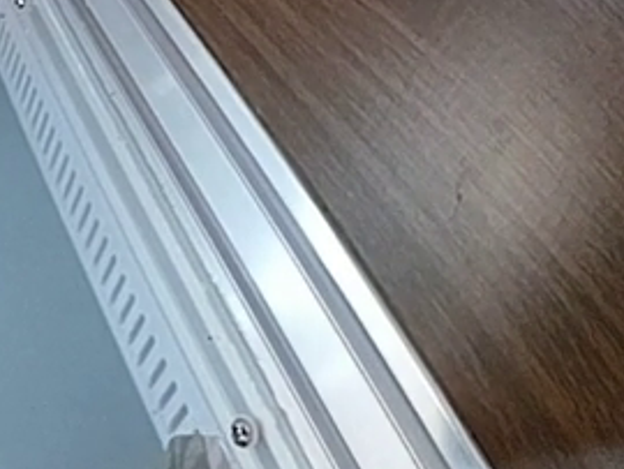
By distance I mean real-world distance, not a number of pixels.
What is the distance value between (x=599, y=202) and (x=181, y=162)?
6.66 inches

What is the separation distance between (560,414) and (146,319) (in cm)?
18.5

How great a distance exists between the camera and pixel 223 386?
0.28m

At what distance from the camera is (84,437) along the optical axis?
360 mm

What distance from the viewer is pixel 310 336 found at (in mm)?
244

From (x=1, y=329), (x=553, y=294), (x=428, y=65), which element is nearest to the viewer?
(x=553, y=294)

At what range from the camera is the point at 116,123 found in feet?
1.08

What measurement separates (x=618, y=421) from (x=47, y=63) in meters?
0.32

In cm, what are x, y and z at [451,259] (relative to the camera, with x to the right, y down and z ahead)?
(3.7, 0.6, 20.5)

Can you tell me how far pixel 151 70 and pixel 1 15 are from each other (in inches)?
6.98

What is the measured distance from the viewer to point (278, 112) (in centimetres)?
25.4

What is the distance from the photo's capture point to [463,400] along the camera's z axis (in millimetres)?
202

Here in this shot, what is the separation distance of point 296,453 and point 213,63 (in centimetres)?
14.0

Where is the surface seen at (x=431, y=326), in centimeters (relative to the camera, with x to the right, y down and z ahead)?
(3.2, 2.4, 21.0)

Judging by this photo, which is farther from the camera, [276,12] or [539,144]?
[276,12]

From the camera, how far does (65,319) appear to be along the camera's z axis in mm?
370

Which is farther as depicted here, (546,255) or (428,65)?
(428,65)

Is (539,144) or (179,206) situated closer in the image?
(539,144)

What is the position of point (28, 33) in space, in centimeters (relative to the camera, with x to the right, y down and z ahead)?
(-15.0, -11.1, 39.7)

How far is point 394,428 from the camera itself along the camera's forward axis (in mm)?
219

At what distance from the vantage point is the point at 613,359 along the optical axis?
0.17 metres

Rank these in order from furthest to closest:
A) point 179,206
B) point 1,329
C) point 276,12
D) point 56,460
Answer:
point 1,329 > point 56,460 > point 179,206 > point 276,12

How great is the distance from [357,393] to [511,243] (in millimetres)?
69
